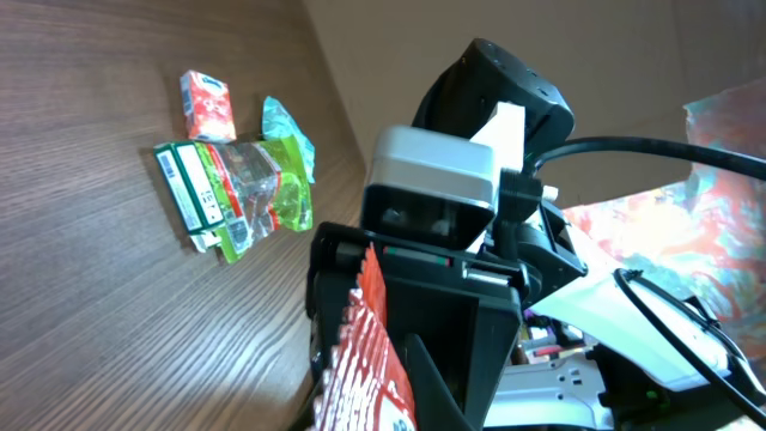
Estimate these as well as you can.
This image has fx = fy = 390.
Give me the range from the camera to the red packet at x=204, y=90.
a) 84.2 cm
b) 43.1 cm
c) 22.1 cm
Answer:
b)
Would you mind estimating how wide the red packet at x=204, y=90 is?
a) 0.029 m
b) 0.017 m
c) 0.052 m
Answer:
c)
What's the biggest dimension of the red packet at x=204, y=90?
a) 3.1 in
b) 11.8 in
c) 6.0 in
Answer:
a)
